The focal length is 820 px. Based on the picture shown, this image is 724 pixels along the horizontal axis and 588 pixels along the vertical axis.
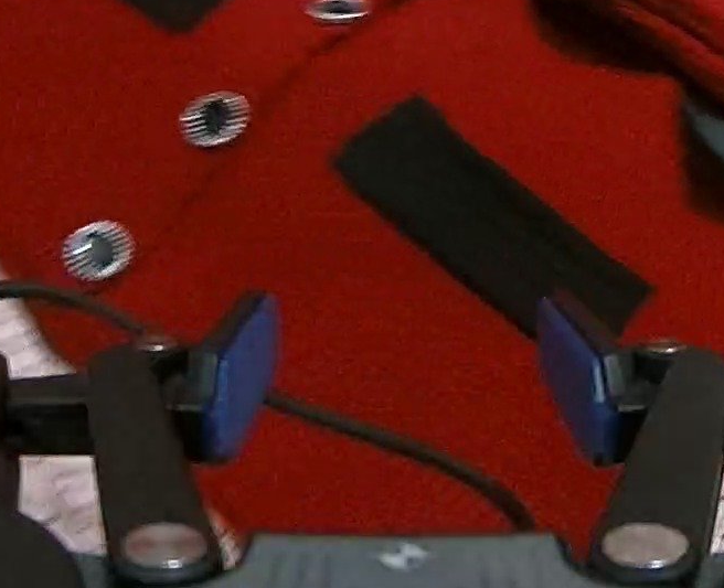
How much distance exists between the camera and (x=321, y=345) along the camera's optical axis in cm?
25.0

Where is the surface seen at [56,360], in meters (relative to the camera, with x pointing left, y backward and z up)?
(0.093, -0.241, -0.023)

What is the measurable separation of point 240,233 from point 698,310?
0.513 feet

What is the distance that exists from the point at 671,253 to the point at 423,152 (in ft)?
0.314

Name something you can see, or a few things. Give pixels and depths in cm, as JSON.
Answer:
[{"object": "cardigan", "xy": [394, 49], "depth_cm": 30.9}]

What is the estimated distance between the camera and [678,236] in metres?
0.284

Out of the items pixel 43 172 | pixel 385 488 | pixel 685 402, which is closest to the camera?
pixel 685 402

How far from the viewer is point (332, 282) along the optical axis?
260 millimetres

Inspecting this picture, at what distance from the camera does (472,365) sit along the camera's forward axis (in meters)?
0.250

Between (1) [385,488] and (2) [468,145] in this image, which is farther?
(2) [468,145]

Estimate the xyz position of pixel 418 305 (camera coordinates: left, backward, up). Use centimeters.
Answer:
(-1.8, -25.9, -0.4)

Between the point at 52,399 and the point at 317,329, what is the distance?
162mm

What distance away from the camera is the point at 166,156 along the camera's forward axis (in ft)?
0.903

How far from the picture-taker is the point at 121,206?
0.871 ft

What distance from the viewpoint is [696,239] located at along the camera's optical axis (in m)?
0.284

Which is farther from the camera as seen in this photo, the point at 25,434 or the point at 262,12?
the point at 262,12

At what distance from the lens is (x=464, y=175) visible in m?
0.282

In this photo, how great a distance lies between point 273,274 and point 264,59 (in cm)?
8.9
